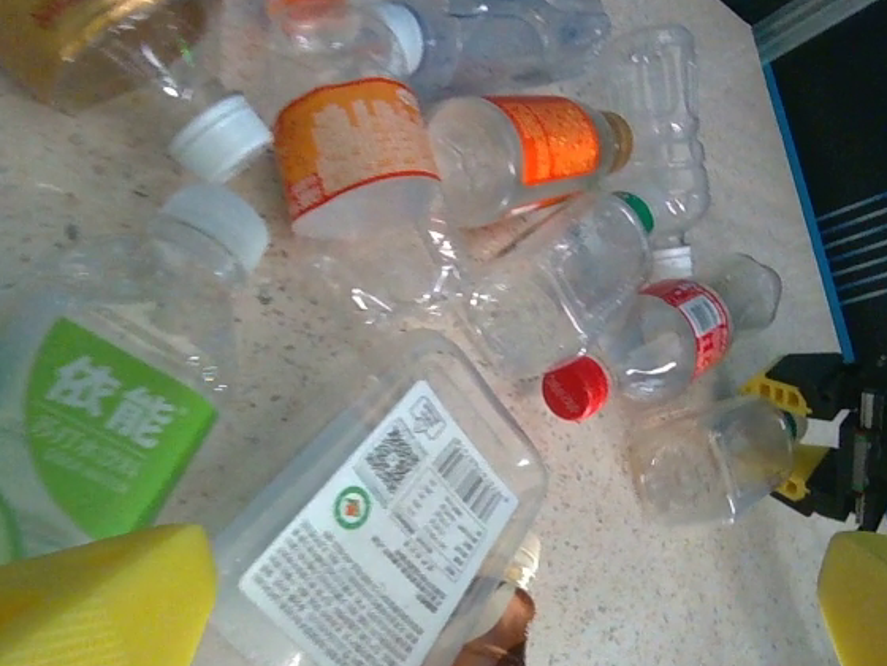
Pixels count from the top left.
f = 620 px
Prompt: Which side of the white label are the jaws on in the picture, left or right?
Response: Right.

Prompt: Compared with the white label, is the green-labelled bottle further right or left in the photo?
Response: Left.

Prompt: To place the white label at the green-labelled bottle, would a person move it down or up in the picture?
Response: Up.

